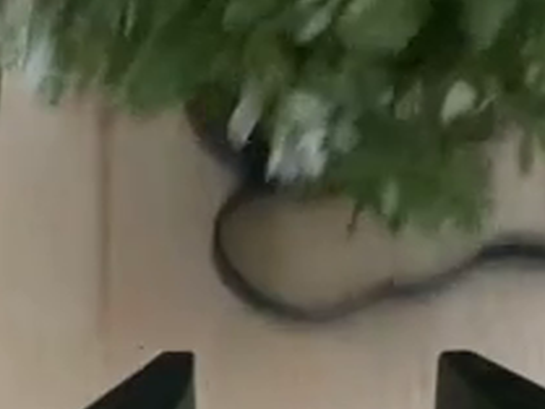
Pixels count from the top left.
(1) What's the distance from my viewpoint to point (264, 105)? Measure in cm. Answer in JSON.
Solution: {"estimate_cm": 13.6}
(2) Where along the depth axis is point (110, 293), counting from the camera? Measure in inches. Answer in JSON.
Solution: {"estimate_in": 9.9}
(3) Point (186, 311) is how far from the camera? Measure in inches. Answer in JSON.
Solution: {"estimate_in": 9.9}
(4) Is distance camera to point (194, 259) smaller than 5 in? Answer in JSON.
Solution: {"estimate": false}
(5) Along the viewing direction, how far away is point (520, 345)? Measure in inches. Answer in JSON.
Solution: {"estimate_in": 10.1}
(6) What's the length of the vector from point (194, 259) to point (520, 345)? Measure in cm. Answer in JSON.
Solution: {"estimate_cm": 10.2}
